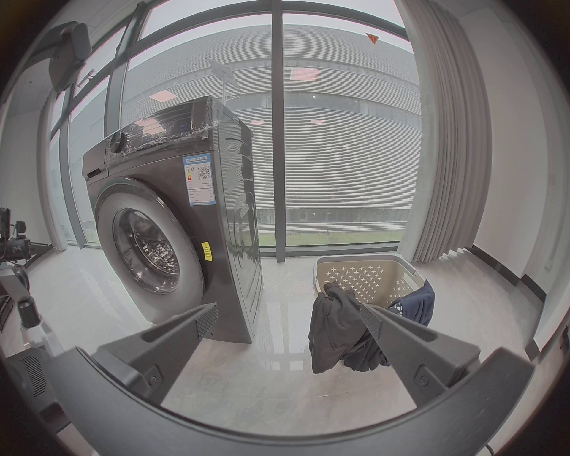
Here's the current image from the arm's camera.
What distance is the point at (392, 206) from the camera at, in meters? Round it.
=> Around 1.14 meters
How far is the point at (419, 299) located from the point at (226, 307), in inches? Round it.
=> Around 23 inches
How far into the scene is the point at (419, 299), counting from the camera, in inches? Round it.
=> Around 13 inches
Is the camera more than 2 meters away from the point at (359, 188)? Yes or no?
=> No
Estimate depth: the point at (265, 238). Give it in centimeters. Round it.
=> Around 121 centimeters
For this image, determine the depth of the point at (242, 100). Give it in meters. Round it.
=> Around 0.82 meters
